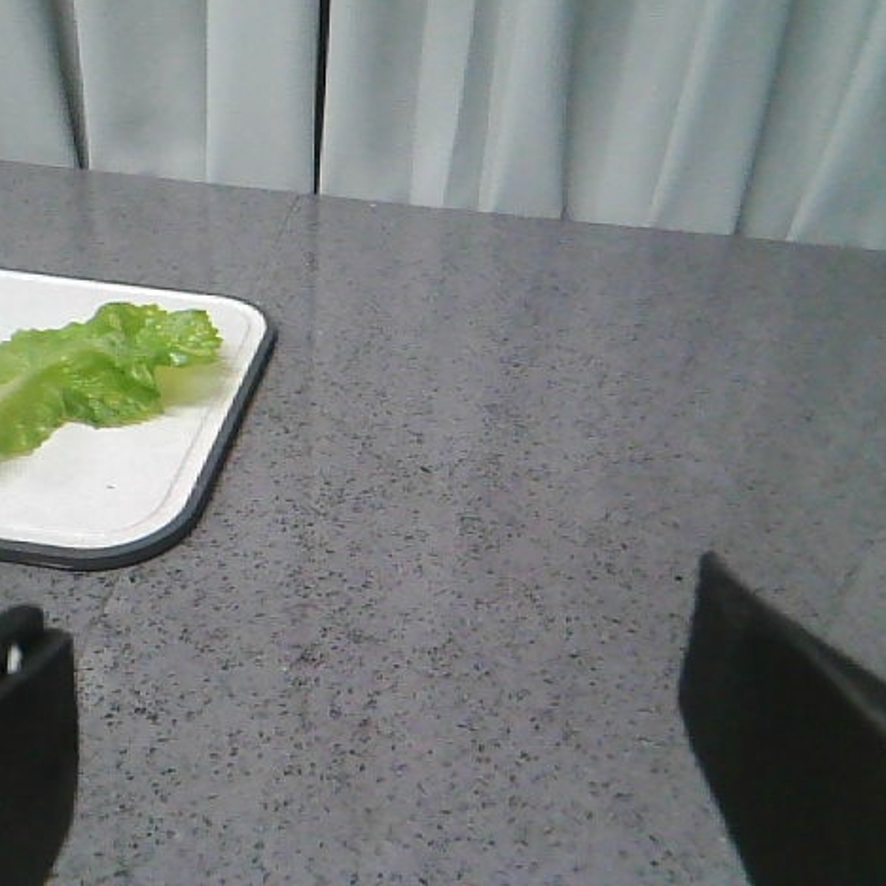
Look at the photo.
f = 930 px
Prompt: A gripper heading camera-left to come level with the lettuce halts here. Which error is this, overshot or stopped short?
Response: Stopped short

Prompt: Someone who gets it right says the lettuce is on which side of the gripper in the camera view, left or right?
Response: Left

